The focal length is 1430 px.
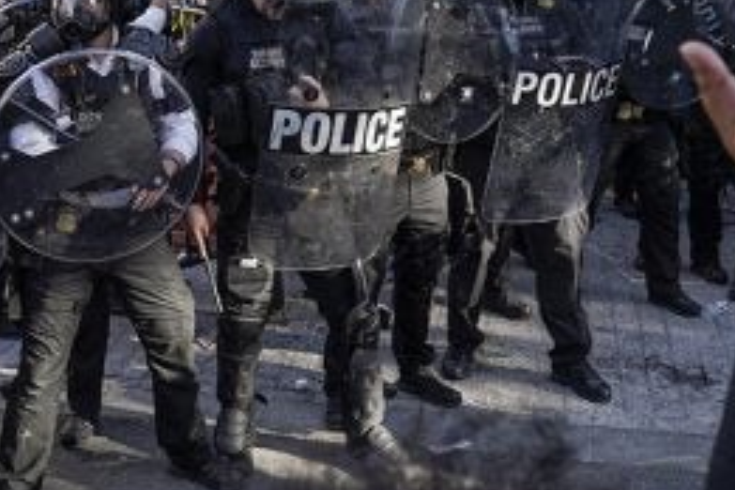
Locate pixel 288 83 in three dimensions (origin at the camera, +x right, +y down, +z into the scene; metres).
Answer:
(-0.28, -0.58, 5.14)

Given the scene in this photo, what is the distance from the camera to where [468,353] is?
6800mm

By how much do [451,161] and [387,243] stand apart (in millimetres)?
810

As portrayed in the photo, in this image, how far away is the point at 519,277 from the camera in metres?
8.26

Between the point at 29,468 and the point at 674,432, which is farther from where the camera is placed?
the point at 674,432

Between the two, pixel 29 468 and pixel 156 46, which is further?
pixel 156 46

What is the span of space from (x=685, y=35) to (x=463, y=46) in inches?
58.7

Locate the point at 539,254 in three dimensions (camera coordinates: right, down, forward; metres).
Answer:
(0.76, 0.05, 6.45)

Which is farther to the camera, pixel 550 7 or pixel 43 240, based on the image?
pixel 550 7

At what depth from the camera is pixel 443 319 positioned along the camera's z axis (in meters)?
7.50

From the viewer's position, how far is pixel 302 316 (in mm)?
7465

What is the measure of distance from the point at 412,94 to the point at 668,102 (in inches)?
76.7

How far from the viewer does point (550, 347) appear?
7070 millimetres

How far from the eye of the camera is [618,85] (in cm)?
672

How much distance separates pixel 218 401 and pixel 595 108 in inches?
79.5

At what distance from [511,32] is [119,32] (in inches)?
61.1

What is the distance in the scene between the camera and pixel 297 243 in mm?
5262

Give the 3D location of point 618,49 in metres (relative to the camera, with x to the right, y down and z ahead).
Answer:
(1.09, -0.86, 6.45)

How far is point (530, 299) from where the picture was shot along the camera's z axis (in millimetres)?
7826

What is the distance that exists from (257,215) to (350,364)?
770 mm

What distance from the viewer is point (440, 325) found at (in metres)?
7.42
